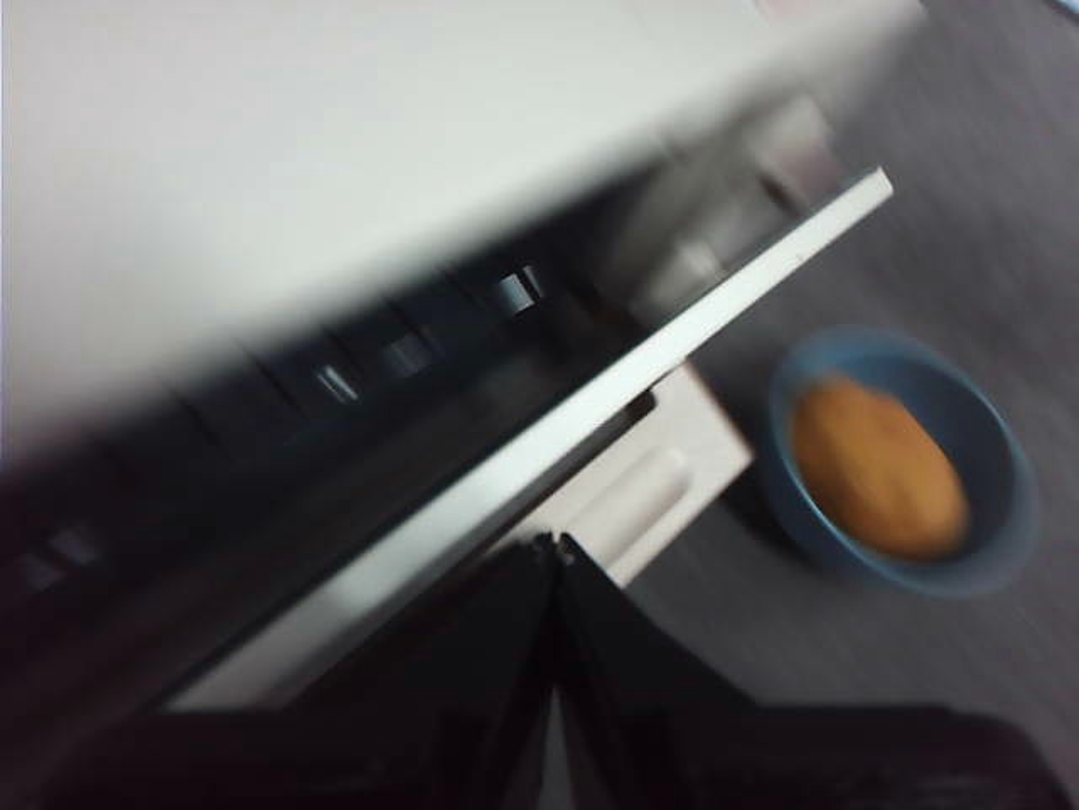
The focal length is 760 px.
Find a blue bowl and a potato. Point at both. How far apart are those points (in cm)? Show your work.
Blue bowl: at (950, 405), depth ≈ 37.3 cm
Potato: at (874, 471), depth ≈ 33.9 cm
Gap in the image plane ≈ 5.9 cm
Depth gap = 37.3 - 33.9 = 3.4 cm
Straight-line distance = √(gap in the image plane² + depth gap²) = √(5.9² + 3.4²) = 6.8 cm
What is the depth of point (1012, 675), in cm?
35.1
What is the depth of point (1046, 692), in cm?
35.1
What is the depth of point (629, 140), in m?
0.16
